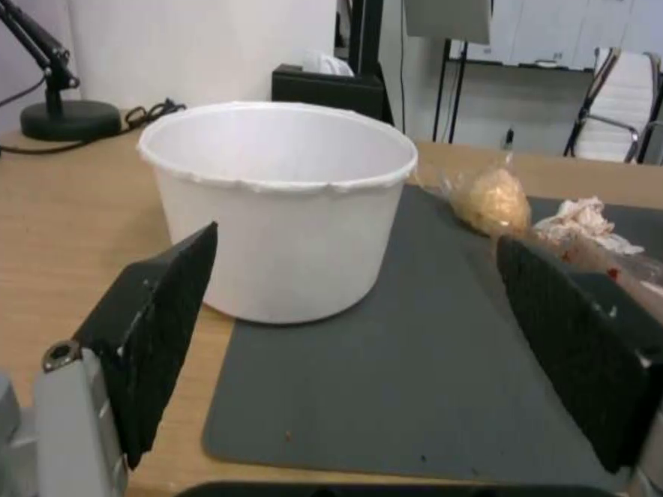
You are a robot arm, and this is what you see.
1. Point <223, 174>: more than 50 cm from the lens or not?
No.
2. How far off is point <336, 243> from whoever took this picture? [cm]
25.7 cm.
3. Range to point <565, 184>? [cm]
63.7 cm.
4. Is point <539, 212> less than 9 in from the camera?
No.
